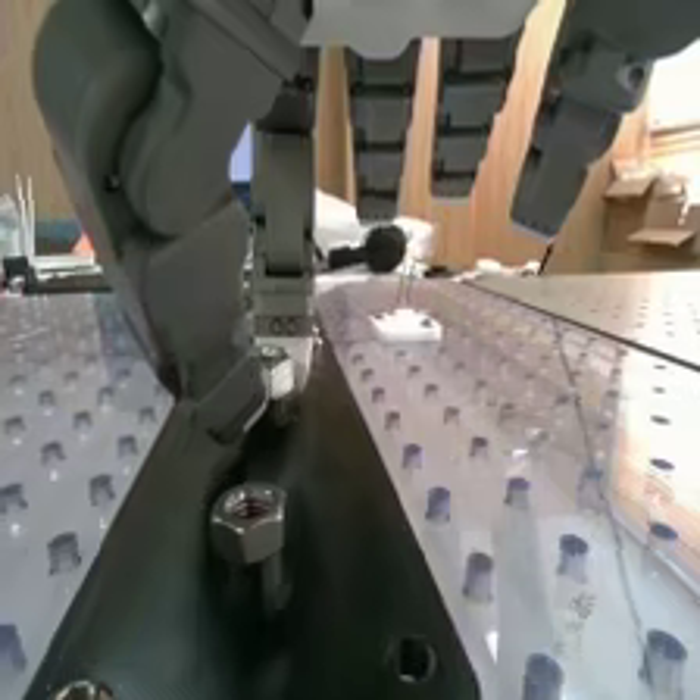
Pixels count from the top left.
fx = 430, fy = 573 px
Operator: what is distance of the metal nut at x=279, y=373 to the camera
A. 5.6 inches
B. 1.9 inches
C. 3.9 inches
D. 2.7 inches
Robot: A
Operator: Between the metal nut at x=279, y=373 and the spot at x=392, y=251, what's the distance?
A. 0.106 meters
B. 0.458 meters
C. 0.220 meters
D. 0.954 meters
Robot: D
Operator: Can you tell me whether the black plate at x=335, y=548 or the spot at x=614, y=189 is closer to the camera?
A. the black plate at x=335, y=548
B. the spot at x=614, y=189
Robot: A
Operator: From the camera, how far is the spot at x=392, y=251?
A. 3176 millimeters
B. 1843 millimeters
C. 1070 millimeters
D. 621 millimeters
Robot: C
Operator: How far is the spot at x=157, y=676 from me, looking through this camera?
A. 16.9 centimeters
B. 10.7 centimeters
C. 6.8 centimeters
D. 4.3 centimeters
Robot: C
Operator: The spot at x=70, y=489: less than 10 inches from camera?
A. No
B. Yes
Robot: B
